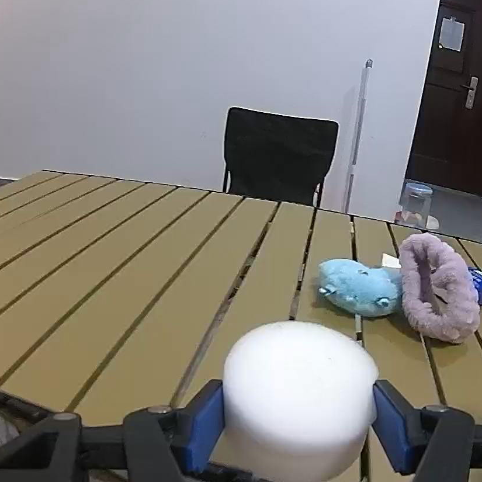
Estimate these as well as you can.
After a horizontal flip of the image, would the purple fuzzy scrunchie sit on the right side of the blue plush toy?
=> no
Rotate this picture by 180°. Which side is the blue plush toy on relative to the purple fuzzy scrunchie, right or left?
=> right
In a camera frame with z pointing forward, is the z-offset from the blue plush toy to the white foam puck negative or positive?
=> negative
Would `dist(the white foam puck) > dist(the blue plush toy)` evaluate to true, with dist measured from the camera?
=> no
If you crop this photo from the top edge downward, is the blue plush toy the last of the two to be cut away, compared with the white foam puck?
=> no
